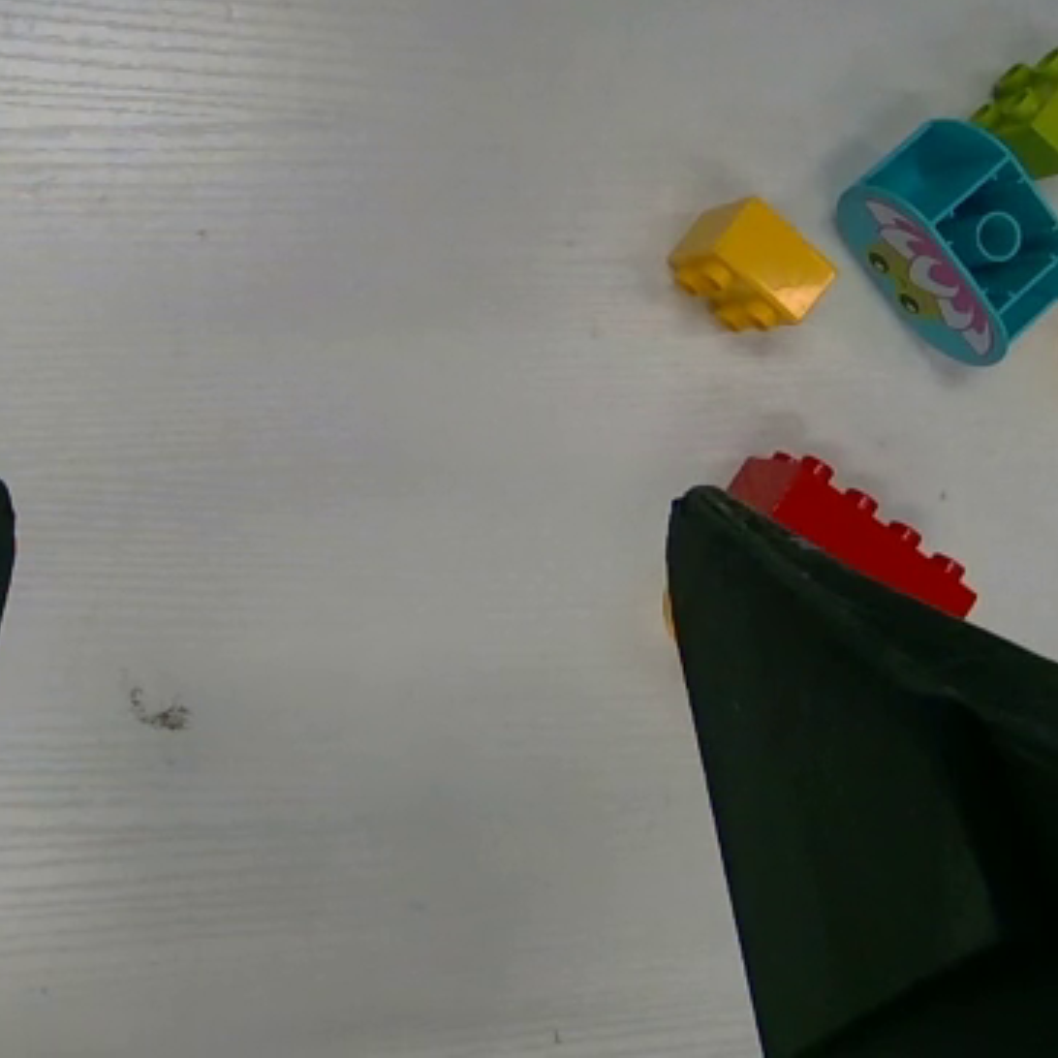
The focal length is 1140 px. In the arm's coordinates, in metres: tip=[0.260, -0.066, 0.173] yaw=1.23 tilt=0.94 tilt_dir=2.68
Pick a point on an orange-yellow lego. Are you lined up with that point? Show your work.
Orange-yellow lego: at (742, 257)
Spot straight below the gripper: (253, 471)
Offset right in the image ≈ 0.124 m
Offset up in the image ≈ 0.057 m
Image right, in the arm's axes = (cos(yaw), sin(yaw)) = (cos(1.23), sin(1.23)) = (0.334, 0.942)
Image up, in the arm's axes = (-sin(yaw), cos(yaw)) = (-0.942, 0.334)
Move = offset right * image right + offset up * image up = 0.124 * (0.334, 0.942) + 0.057 * (-0.942, 0.334) = (-0.012, 0.136) m
Target = tip + move = (0.260, -0.066) + (-0.012, 0.136) = (0.248, 0.070) m
Distance to move = sqrt((-0.012)^2 + 0.136^2) = 0.137 m
Lined up (within 0.02 m)? 0.137 >= 0.02, so no
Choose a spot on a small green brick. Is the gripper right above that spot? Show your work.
Small green brick: at (1053, 111)
Spot straight below the gripper: (253, 471)
Offset right in the image ≈ 0.215 m
Offset up in the image ≈ 0.100 m
Image right, in the arm's axes = (cos(yaw), sin(yaw)) = (cos(1.23), sin(1.23)) = (0.334, 0.942)
Image up, in the arm's axes = (-sin(yaw), cos(yaw)) = (-0.942, 0.334)
Move = offset right * image right + offset up * image up = 0.215 * (0.334, 0.942) + 0.100 * (-0.942, 0.334) = (-0.022, 0.236) m
Target = tip + move = (0.260, -0.066) + (-0.022, 0.236) = (0.238, 0.170) m
Distance to move = sqrt((-0.022)^2 + 0.236^2) = 0.237 m
Lined up (within 0.02 m)? 0.237 >= 0.02, so no
